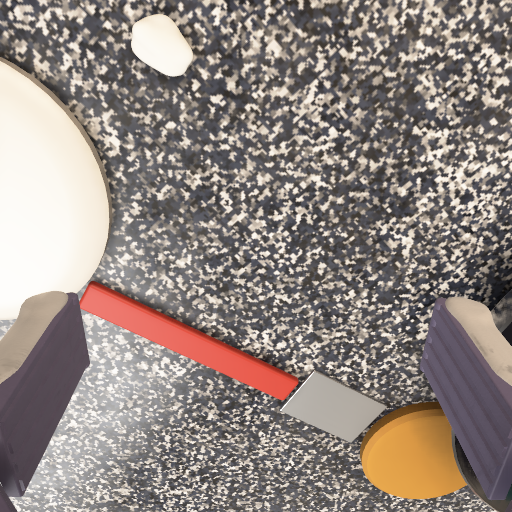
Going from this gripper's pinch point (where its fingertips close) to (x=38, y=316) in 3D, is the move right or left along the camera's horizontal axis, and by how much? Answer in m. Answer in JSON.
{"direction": "left", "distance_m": 0.053}

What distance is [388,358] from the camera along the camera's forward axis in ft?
1.310

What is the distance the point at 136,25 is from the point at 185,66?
1.37 inches

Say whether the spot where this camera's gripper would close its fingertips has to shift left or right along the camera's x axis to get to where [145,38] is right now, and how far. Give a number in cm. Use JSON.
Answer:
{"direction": "left", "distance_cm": 6.4}

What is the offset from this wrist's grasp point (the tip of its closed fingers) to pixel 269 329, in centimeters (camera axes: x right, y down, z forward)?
(1.1, 3.9, 25.0)

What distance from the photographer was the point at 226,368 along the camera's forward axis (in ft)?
1.289

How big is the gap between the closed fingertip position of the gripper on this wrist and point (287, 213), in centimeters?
21.0

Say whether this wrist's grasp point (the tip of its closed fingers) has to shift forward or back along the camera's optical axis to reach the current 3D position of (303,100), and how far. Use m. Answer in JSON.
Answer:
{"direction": "forward", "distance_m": 0.166}

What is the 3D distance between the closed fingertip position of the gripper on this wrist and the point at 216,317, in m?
0.247

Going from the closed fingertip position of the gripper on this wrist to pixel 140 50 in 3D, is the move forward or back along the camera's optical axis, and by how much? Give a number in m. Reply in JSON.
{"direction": "forward", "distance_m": 0.146}

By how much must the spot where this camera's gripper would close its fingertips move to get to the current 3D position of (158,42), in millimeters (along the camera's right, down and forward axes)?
(-57, -145, 142)

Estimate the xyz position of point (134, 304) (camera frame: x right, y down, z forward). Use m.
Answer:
(-0.093, 0.037, 0.364)

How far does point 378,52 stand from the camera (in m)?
0.288

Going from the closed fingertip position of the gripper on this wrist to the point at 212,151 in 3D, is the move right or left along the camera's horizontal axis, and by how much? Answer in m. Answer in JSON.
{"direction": "left", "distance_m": 0.029}

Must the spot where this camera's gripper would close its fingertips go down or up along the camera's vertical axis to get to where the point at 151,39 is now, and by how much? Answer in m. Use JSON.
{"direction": "up", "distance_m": 0.147}

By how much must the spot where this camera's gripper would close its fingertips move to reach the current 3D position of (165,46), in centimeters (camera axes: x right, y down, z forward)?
(-5.3, -14.3, 14.3)

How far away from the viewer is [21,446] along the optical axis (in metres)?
0.099

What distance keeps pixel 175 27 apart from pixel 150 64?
2.6 centimetres

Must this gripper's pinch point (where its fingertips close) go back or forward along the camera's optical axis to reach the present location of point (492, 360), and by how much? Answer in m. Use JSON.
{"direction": "back", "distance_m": 0.029}
